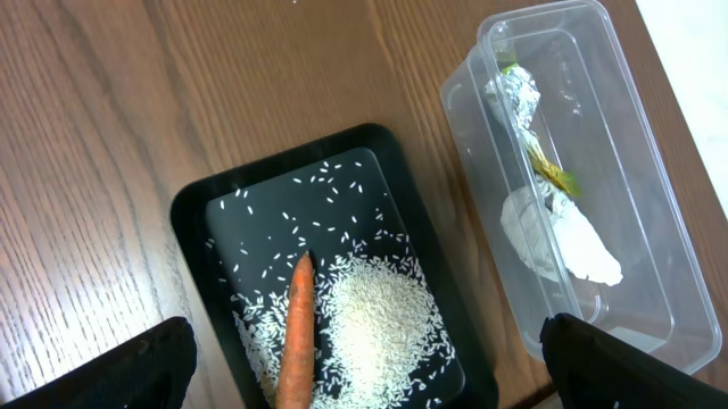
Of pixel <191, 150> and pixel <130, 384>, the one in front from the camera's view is pixel <130, 384>.
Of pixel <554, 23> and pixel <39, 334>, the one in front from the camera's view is pixel <39, 334>.
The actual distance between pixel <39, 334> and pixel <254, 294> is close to 15 cm.
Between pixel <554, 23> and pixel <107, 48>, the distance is 37 cm.
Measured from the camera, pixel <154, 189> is 29 cm away.
